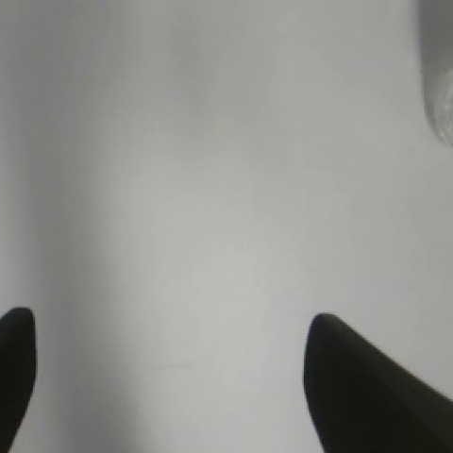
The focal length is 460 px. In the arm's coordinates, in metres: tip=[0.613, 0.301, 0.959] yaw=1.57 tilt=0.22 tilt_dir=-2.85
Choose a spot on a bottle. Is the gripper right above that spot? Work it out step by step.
Bottle: pixel (446, 85)
Going straight down, the gripper lands at: (189, 218)
Error right in the image ≈ 0.149 m
Error up in the image ≈ 0.079 m
Image right, in the arm's axes = (cos(yaw), sin(yaw)) = (cos(1.57), sin(1.57)) = (0.001, 1.000)
Image up, in the arm's axes = (-sin(yaw), cos(yaw)) = (-1.000, 0.001)
Move = error right * image right + error up * image up = 0.149 * (0.001, 1.000) + 0.079 * (-1.000, 0.001) = (-0.079, 0.149) m
Goal = tip + move = (0.613, 0.301) + (-0.079, 0.149) = (0.534, 0.450) m
Distance to move = sqrt((-0.079)^2 + 0.149^2) = 0.169 m
Lined up (within 0.02 m)? 0.169 >= 0.02, so no
